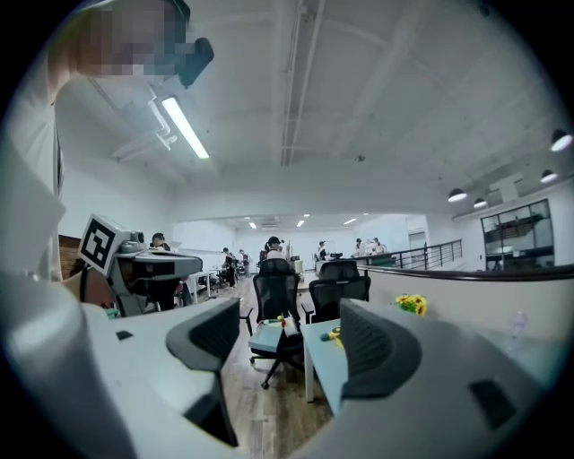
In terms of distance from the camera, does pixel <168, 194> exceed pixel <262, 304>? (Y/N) Y
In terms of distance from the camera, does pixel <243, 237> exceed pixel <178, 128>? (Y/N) Y
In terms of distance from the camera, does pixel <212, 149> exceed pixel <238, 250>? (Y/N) N
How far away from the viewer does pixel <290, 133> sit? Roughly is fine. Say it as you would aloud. two hundred twenty-five centimetres
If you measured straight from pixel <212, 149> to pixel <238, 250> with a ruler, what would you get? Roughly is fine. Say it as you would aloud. three hundred forty-one centimetres
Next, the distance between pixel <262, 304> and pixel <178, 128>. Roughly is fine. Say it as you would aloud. two hundred thirty-nine centimetres
